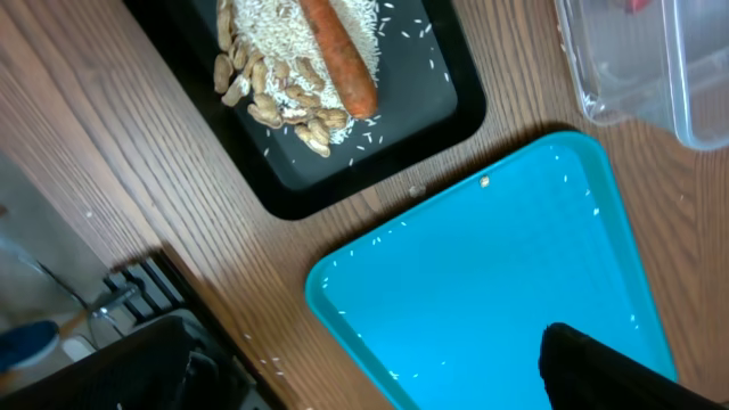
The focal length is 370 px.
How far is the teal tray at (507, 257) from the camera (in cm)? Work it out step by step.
Real size ≈ 31.1 cm
Edges: (340, 344), (635, 250)
Size in the image = √((635 − 340)² + (344 − 250)²) = 310 px
Distance = focal length × real size / size in the image = 370 × 31.1 / 310 = 37.1 cm
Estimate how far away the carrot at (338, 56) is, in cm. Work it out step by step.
Real size ≈ 2.4 cm
Edges: (324, 63), (356, 48)
Size in the image = √((356 − 324)² + (63 − 48)²) = 35 px
Distance = focal length × real size / size in the image = 370 × 2.4 / 35 = 25.4 cm
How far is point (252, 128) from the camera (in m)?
0.30
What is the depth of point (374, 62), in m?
0.28
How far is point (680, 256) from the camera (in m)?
0.38
